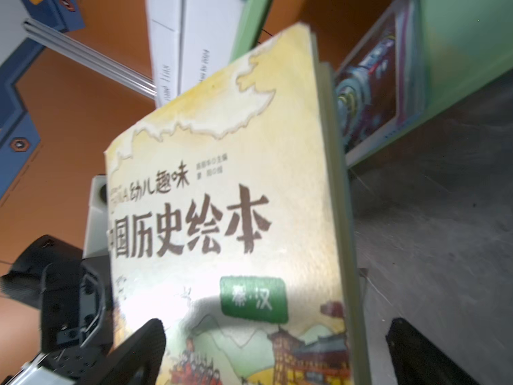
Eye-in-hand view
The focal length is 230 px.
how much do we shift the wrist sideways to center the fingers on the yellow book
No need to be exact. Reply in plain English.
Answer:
Taken left-right from the claw, the yellow book is located 18mm left.
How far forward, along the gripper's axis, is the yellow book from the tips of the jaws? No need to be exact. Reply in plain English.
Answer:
Along the tool axis, the yellow book sits beyond the tool tip by 11mm.
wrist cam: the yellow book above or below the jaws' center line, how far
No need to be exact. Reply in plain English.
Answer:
According to the wrist camera, the yellow book sits relative to the claw's center line at 38mm up.
